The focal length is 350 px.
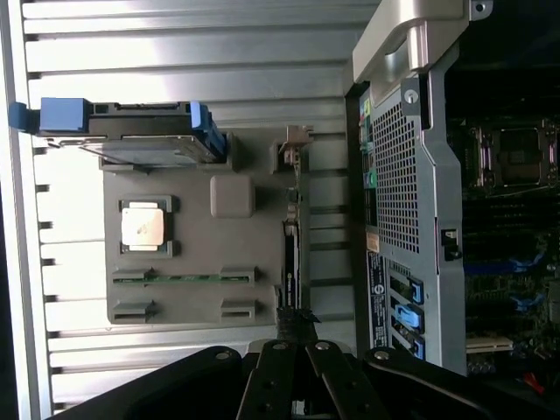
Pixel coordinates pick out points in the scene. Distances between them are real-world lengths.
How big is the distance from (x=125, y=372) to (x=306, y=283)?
0.224 metres

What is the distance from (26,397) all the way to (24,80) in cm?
34.7

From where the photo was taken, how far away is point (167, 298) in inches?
14.51

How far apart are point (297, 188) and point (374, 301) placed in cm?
15.8

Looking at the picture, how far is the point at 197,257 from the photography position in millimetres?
369

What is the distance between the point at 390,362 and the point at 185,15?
39.6cm

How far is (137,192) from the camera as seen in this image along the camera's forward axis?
363 mm

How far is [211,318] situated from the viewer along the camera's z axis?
0.370m

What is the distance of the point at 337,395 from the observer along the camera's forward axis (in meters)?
0.080

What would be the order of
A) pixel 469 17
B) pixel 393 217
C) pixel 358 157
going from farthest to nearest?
pixel 358 157 → pixel 393 217 → pixel 469 17

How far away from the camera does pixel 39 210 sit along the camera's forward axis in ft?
1.215

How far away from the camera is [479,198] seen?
35.9 cm

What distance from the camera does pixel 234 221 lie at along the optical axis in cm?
36.9

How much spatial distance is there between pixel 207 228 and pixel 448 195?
0.792 feet

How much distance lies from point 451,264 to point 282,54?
27.9cm

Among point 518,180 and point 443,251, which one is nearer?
point 443,251

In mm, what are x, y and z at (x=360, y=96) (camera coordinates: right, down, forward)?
(83, -120, 351)

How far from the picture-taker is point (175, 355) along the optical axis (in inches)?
14.85

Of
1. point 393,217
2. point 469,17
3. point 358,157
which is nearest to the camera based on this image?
point 469,17

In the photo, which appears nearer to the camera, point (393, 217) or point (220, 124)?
point (393, 217)

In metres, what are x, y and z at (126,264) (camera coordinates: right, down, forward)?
(-0.162, 0.054, 0.363)

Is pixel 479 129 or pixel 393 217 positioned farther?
pixel 479 129

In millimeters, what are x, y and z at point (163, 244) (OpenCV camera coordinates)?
(-120, 31, 354)
